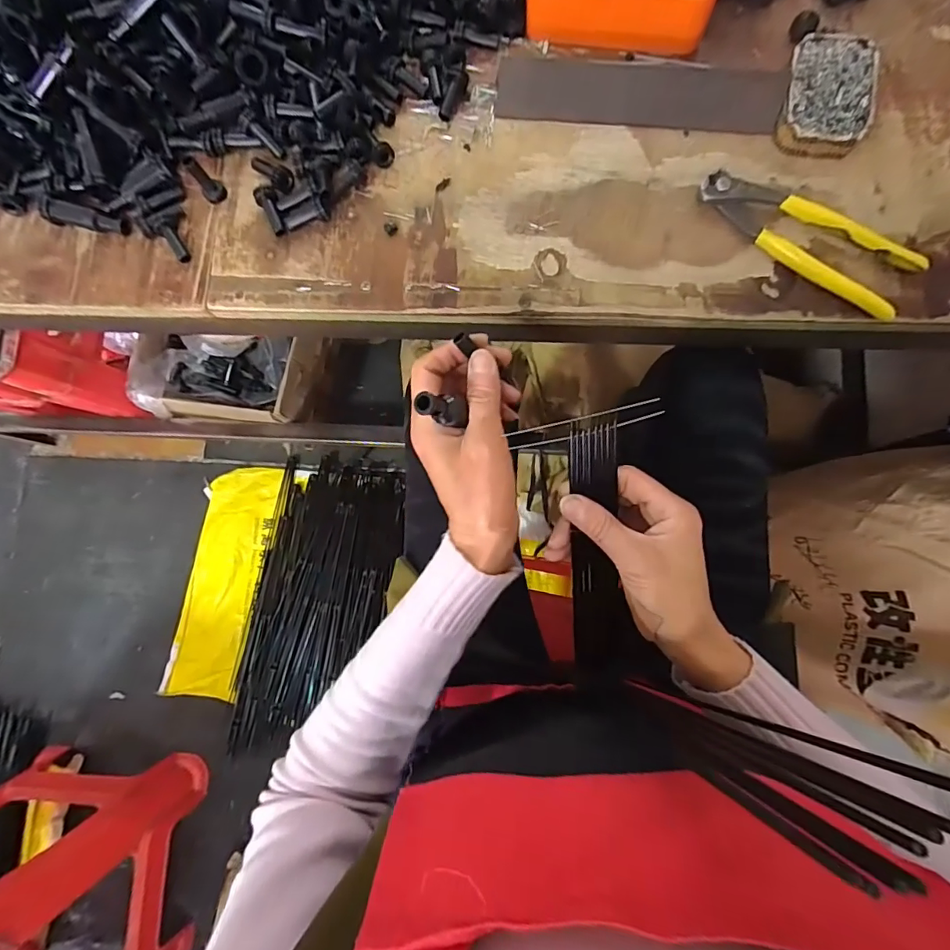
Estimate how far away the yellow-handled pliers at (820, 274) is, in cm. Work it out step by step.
Edges: (717, 171), (921, 272)
Physical size across the line of sight ≈ 16.9 cm
Size in pixels = sqrt((921 - 717)^2 + (272 - 171)^2) = 228 px
Focal length ≈ 490 px
Depth = focal length * physical size / size in pixels = 490 * 16.9 / 228 = 36.3 cm
